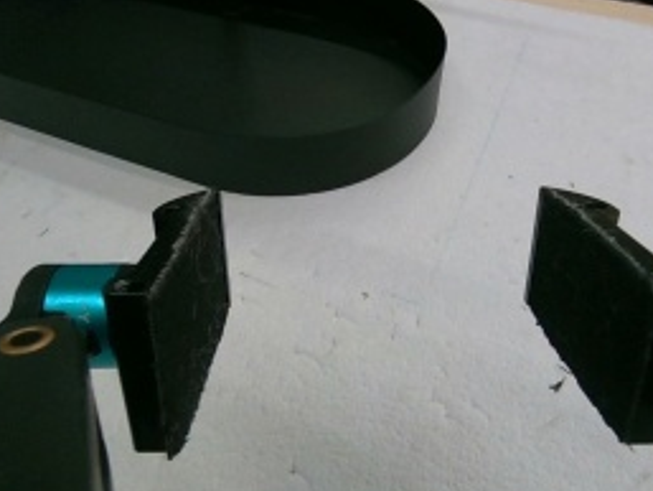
Query: Give me the range from the camera to pixel x=308, y=85.
Result: 28.5 centimetres.
Query: What is the distance between pixel x=481, y=489 and pixel x=476, y=370, measured point to point?
Result: 3.7 centimetres.
Query: Find the distance between pixel x=270, y=431 and the camera.
Result: 15.9 centimetres.
Query: How far off is pixel x=415, y=186 from whoever took this picture?
Result: 23.1 centimetres.
Query: Between pixel x=481, y=489 and pixel x=476, y=370, how much farther out is the latter?
Result: 2.5 centimetres.
Query: Tell me the distance between the camera and pixel x=382, y=176.
Result: 23.5 centimetres.
